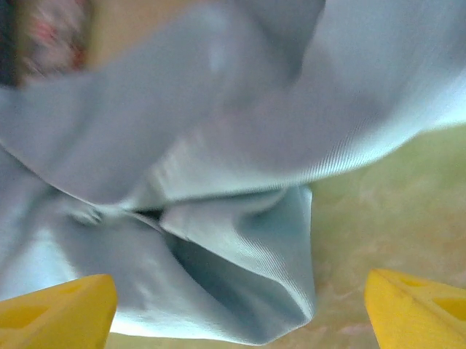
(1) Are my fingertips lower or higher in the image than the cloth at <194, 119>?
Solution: The fingertips are lower in the image.
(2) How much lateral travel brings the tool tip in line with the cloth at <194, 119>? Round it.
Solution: Estimate: 4 centimeters left.
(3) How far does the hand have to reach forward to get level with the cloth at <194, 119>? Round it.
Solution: It's 22 centimeters.
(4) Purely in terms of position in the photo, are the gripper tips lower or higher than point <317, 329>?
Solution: The gripper tips are higher in the photo.
